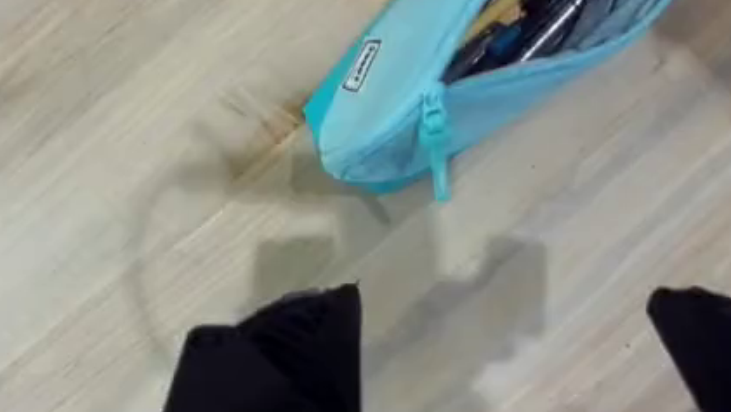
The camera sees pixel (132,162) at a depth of 403 millimetres.
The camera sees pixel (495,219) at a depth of 424 millimetres.
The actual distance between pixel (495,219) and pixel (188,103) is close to 213 millimetres.
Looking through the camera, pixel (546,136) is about 428 millimetres away.
